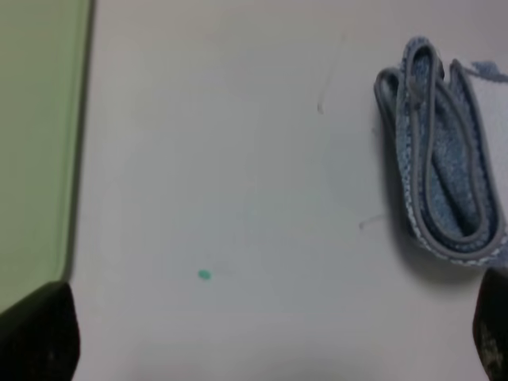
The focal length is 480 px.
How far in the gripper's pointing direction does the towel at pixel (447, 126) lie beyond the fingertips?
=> The approach depth from the fingertips to the towel is about 24.2 cm.
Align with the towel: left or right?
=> To grasp the towel, the jaws have to slide right.
